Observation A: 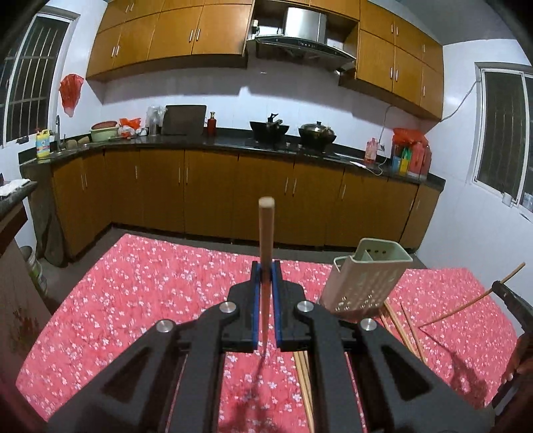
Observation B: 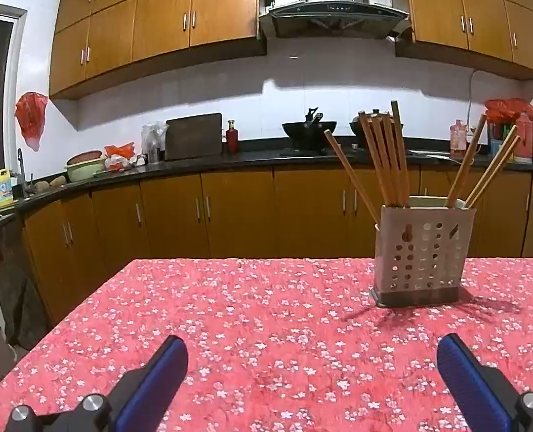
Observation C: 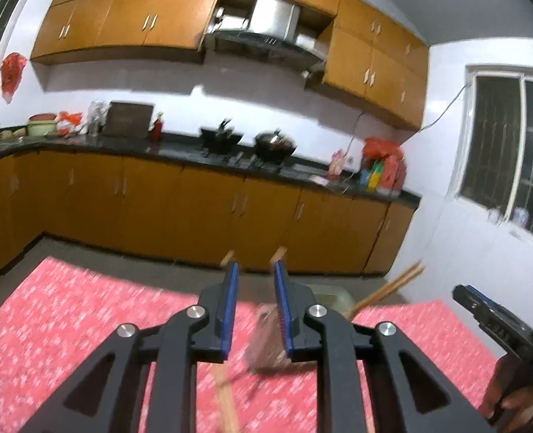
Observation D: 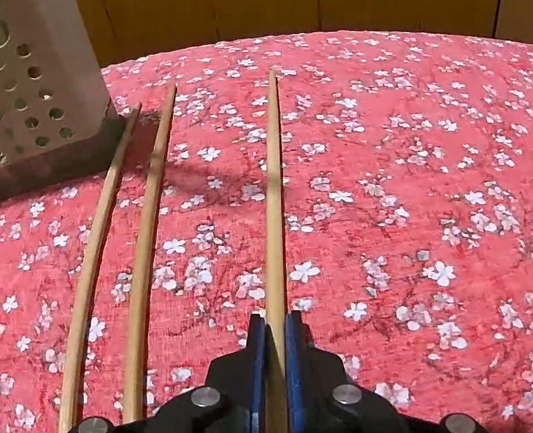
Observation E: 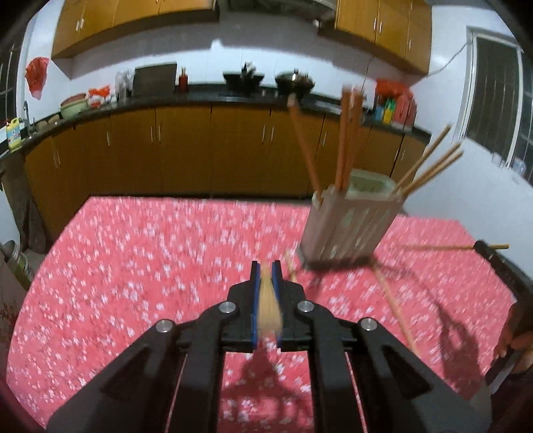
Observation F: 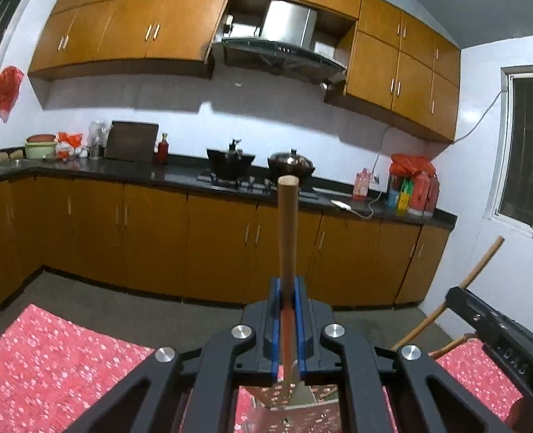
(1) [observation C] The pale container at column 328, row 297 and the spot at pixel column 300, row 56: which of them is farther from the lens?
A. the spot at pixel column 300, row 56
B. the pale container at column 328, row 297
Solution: A
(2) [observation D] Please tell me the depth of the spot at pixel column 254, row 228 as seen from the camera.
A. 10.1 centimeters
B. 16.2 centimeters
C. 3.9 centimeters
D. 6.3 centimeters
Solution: B
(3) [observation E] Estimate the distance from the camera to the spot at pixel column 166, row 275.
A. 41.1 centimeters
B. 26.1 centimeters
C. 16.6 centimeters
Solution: B
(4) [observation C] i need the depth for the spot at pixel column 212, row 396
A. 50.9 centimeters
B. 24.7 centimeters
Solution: B
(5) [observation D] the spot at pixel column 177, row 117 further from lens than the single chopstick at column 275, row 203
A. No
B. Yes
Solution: B
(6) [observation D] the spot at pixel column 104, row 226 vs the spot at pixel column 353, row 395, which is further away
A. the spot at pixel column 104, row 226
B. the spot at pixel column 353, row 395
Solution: A
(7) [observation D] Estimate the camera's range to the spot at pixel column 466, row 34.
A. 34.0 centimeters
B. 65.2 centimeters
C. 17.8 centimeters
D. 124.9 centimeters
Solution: D
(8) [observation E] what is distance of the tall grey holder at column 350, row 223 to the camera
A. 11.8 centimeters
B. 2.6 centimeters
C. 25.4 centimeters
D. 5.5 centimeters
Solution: C
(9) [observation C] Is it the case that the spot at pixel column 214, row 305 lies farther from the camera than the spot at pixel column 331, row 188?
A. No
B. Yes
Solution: A
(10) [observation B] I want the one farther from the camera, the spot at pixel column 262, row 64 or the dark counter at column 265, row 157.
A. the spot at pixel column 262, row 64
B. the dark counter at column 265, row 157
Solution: A
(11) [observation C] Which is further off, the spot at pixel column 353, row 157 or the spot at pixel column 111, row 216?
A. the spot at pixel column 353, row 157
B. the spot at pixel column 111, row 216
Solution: A
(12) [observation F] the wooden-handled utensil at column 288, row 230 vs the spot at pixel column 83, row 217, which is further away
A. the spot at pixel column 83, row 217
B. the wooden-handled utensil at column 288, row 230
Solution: A
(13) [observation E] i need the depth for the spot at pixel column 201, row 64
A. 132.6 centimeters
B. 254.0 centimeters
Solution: A
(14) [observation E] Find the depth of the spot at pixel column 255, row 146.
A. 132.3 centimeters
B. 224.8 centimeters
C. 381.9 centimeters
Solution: A
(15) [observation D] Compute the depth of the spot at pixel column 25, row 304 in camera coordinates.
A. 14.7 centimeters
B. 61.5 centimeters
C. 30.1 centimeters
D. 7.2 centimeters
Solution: A
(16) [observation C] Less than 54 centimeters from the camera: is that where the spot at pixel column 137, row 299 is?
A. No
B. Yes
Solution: B
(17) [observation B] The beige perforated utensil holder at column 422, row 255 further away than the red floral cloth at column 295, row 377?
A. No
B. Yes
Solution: B
